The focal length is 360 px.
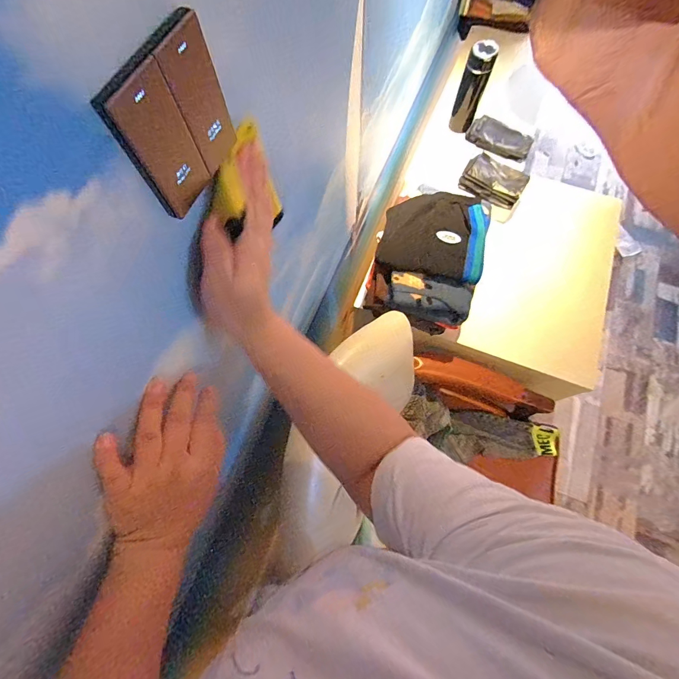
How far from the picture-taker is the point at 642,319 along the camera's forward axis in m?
1.701

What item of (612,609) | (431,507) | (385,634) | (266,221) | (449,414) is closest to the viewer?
(612,609)

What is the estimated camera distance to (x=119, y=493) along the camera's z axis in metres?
0.287

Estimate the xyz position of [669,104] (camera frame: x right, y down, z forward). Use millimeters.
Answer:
(745, -532, 804)

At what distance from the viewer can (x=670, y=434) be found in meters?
1.530

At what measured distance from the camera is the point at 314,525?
0.652 meters

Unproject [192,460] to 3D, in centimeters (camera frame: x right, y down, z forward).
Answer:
(-13.4, 11.0, 32.4)

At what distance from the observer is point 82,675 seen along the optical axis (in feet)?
0.965

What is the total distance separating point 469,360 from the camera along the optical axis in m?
0.902

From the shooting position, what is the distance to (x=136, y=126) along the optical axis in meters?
0.192

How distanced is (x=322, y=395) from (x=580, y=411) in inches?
62.03

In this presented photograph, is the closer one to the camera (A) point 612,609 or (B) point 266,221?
(A) point 612,609

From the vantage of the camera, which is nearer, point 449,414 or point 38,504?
point 38,504

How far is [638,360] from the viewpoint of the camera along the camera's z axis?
1.615 metres

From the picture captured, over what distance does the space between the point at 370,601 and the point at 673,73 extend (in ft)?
3.699

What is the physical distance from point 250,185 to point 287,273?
0.794 feet

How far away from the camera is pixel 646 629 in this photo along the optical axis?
0.601ft

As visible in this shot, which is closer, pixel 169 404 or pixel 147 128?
pixel 147 128

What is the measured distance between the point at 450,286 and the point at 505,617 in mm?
614

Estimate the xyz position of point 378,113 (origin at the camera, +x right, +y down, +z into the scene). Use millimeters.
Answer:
(75, -439, 683)

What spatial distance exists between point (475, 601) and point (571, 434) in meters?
1.588

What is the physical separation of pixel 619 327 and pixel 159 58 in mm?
2075

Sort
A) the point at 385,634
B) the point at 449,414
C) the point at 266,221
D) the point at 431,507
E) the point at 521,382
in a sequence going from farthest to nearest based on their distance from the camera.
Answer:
the point at 449,414, the point at 521,382, the point at 266,221, the point at 431,507, the point at 385,634
